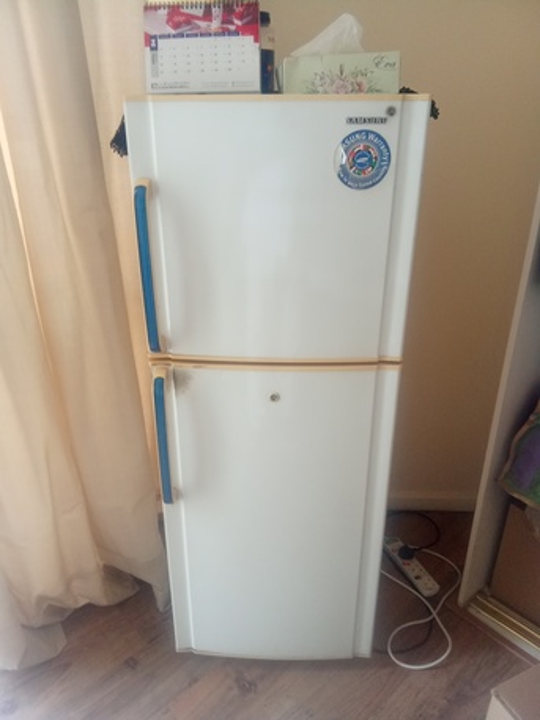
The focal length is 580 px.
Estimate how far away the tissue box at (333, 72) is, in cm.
118.2
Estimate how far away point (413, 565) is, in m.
2.099
